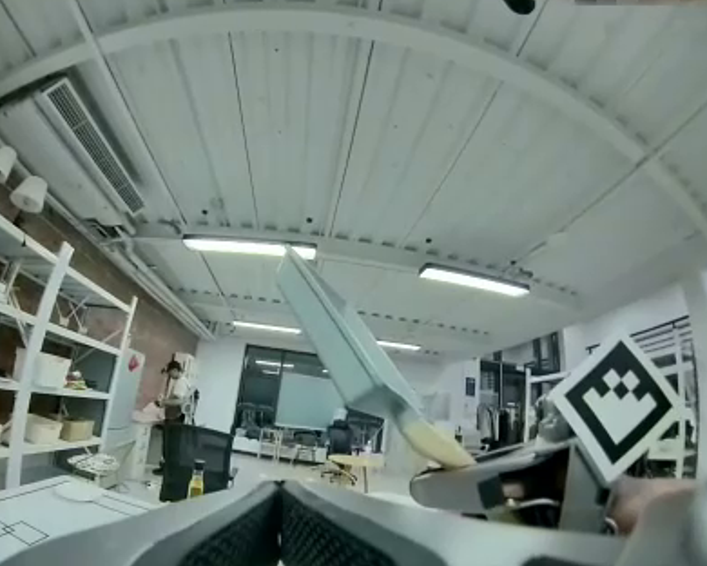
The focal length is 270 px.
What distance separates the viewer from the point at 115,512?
396 millimetres

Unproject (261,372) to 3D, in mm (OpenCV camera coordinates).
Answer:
(-1758, 1749, 4968)

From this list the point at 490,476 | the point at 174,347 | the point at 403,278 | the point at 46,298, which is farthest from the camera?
the point at 174,347

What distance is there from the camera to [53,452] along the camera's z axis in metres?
1.262

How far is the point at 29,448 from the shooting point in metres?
0.718

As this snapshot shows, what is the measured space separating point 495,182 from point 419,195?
61.1cm

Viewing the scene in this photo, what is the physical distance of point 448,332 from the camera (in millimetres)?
5256

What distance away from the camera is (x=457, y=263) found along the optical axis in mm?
3224

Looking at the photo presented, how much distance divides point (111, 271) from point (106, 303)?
0.925m

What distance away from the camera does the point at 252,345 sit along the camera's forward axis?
201.49 inches

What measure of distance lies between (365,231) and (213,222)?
1573 millimetres

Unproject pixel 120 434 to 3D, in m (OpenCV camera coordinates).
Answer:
(-2.299, 1.466, 1.799)

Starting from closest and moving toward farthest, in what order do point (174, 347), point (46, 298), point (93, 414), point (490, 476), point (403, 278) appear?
point (490, 476), point (46, 298), point (93, 414), point (403, 278), point (174, 347)

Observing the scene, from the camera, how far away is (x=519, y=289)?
278.6cm

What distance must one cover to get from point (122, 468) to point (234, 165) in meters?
3.372

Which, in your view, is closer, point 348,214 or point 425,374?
point 348,214

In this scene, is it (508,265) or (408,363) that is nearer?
(508,265)

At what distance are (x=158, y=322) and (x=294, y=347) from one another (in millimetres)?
2639

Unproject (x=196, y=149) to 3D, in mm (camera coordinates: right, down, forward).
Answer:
(-1126, -1101, 1871)

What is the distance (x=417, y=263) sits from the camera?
119.11 inches

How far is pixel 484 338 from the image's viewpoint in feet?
17.455

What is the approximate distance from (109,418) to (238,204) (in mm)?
2399

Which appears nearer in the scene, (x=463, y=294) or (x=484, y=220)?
(x=484, y=220)
